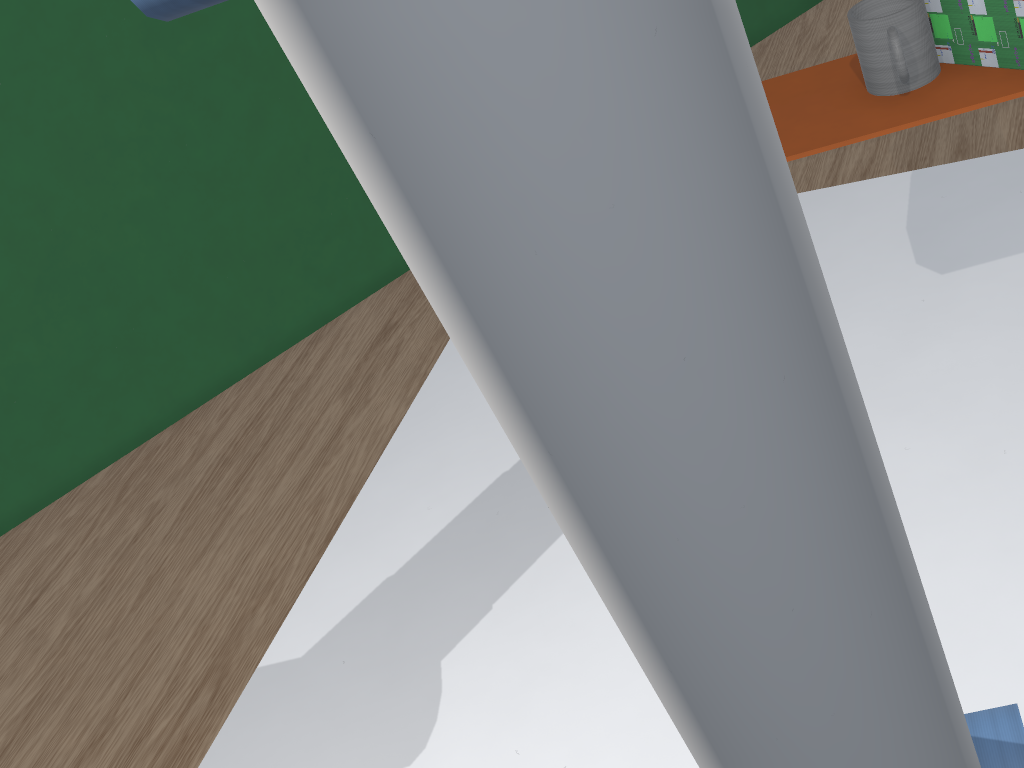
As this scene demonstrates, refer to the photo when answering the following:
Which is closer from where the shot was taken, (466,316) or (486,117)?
(486,117)

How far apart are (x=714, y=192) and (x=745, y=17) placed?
3954 mm

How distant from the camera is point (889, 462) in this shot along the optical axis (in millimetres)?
833

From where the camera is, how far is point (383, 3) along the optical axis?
0.16m

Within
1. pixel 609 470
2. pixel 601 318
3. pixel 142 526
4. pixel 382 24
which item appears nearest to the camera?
pixel 382 24

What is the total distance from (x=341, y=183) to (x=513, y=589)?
2665mm

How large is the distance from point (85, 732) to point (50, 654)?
0.924 feet

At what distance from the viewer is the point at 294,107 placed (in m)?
3.34

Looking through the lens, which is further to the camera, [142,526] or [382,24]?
[142,526]

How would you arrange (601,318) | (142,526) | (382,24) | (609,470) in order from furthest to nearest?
(142,526) → (609,470) → (601,318) → (382,24)

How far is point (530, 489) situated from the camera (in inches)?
36.87

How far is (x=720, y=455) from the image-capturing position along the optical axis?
0.696 feet

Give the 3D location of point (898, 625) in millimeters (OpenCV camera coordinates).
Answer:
(64, 40, 261)

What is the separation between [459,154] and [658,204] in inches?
0.98

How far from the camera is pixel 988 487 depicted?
0.79 metres

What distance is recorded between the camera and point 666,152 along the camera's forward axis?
18.0 centimetres

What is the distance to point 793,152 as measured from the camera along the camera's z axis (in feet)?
4.95

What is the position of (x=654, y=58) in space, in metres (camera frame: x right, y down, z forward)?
(0.016, -0.035, 0.172)

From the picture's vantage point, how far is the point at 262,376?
3372 millimetres

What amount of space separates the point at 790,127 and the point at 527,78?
143.8 cm

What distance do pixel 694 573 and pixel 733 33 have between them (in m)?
0.08

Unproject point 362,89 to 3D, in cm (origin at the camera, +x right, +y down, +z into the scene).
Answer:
(-1.6, -3.2, 17.1)
